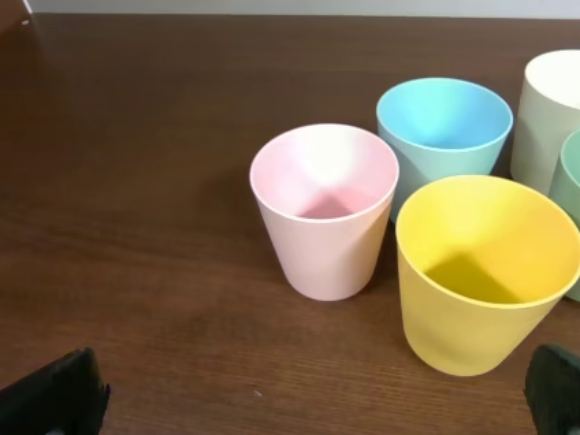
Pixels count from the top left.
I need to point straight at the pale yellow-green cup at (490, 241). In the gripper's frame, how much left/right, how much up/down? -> right: 8.9 cm, down: 4.3 cm
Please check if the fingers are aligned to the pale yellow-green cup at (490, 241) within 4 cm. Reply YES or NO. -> NO
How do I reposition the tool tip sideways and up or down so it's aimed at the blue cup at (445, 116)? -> right: 8.2 cm, up: 0.0 cm
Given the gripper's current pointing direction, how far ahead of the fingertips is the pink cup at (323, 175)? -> 18.1 cm
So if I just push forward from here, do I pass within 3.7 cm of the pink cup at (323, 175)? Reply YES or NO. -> YES
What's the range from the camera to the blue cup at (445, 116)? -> 29.3 cm
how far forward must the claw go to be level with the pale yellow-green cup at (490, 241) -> 13.1 cm
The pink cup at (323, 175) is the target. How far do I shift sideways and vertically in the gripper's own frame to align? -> right: 0.2 cm, down: 2.6 cm
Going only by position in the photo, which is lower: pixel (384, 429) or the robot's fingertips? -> pixel (384, 429)
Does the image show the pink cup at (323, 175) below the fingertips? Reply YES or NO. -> NO
